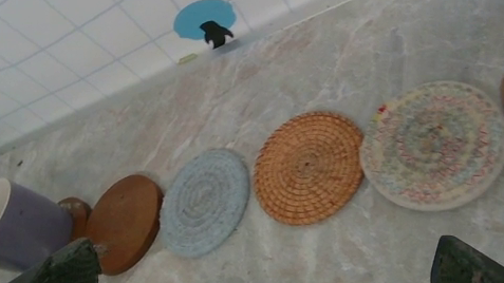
Nudging the patterned coaster seen at (434, 150) so it sits further from the image's vertical centre line means moving it which way, left or right? Right.
Which way does the patterned coaster seen at (434, 150) travel if it's shoved inward, toward the photo's middle, left or right? Left.
